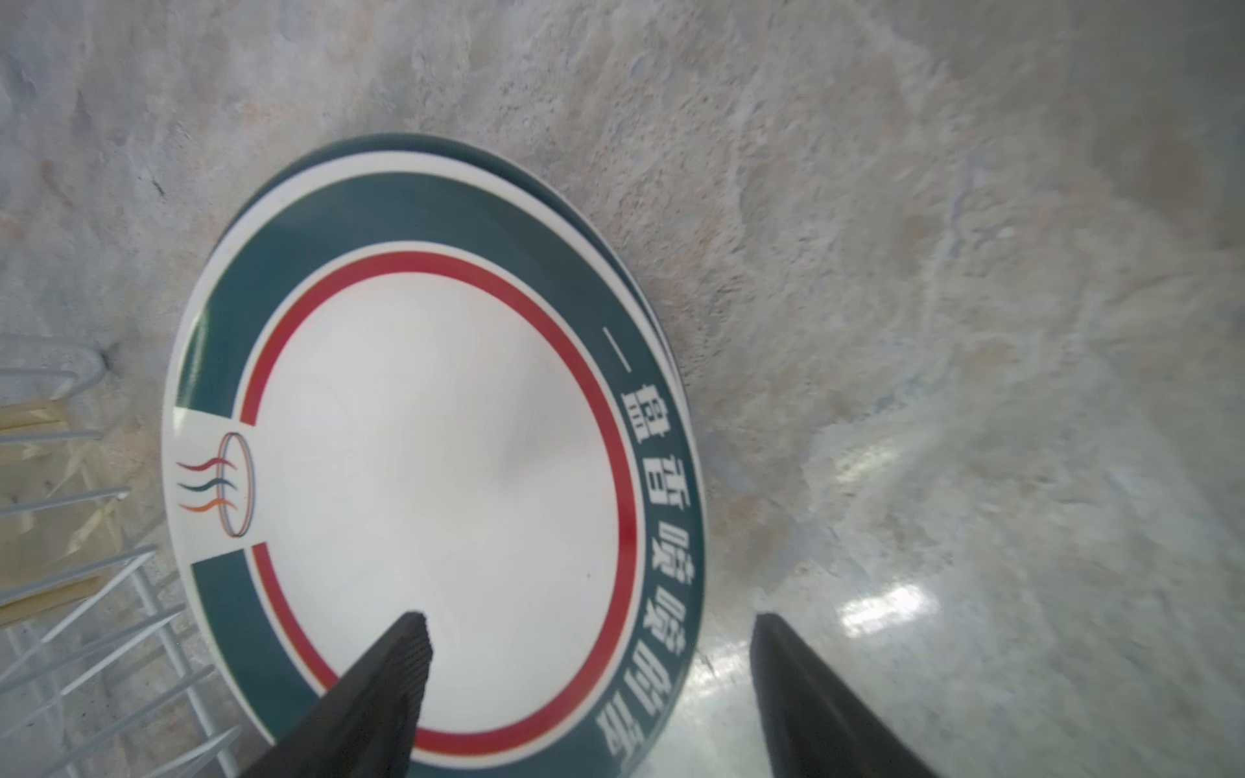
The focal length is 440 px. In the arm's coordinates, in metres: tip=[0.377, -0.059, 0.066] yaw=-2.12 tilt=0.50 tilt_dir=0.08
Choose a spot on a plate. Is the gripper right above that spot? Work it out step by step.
Plate: at (430, 444)
Where the gripper would land: (606, 594)
Offset right in the picture ~ -0.060 m
Offset up in the picture ~ 0.031 m
Picture right, in the arm's axes = (cos(yaw), sin(yaw)) = (cos(-2.12), sin(-2.12)) = (-0.522, -0.853)
Picture up, in the arm's axes = (-sin(yaw), cos(yaw)) = (0.853, -0.522)
Move = offset right * picture right + offset up * picture up = -0.060 * (-0.522, -0.853) + 0.031 * (0.853, -0.522) = (0.058, 0.035) m
Goal = tip + move = (0.377, -0.059) + (0.058, 0.035) = (0.435, -0.024) m
Distance to move = sqrt(0.058**2 + 0.035**2) = 0.068 m
Lined up (within 0.02 m)? 0.068 >= 0.02, so no
